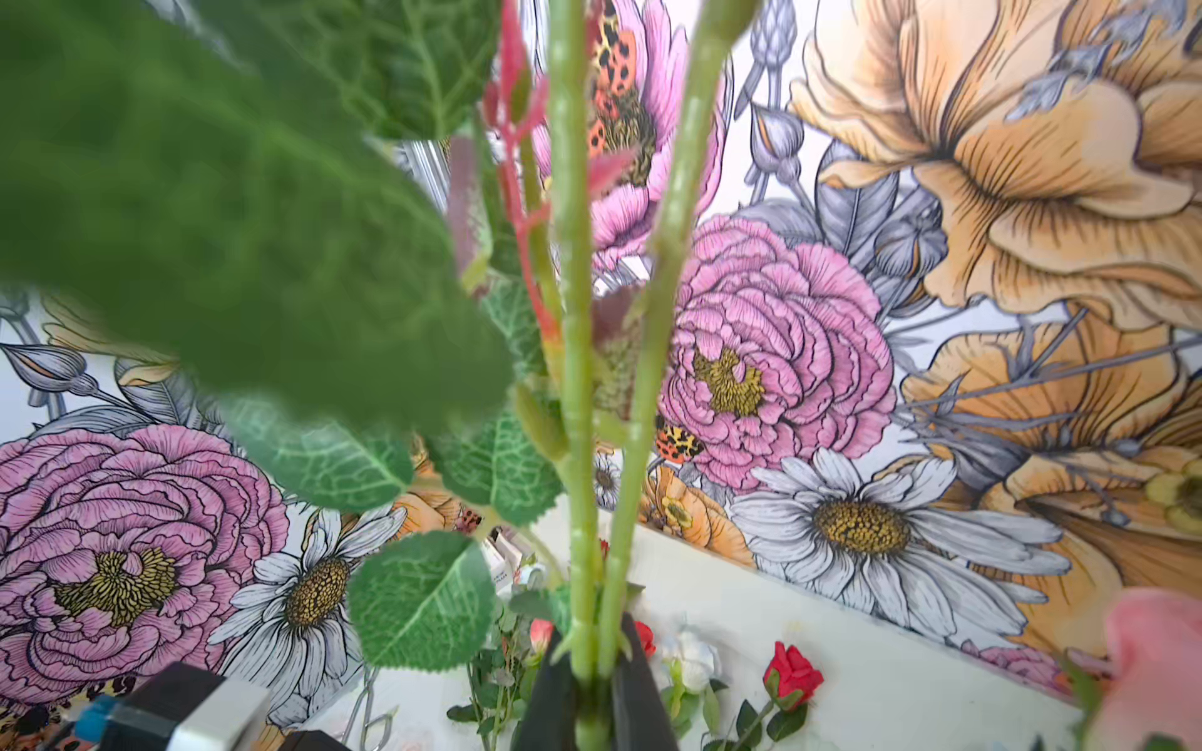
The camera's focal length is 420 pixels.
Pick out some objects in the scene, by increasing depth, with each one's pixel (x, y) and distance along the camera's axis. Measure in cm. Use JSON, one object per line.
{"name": "red rose", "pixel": [791, 679], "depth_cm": 47.3}
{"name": "pink rose", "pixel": [779, 352], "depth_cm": 48.6}
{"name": "white rose", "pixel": [697, 661], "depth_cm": 50.5}
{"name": "pink rose", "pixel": [622, 219], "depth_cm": 54.0}

